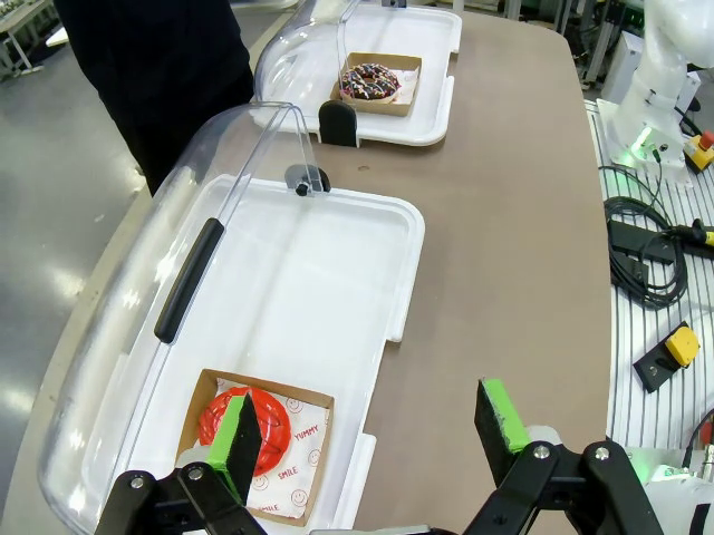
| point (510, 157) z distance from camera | 21.8 inches |
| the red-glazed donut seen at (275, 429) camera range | 13.9 inches |
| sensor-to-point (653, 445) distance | 18.4 inches |
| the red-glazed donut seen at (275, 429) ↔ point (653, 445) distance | 22.2 inches |
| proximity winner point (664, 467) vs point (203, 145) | Point (203, 145) |
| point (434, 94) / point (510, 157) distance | 6.7 inches |
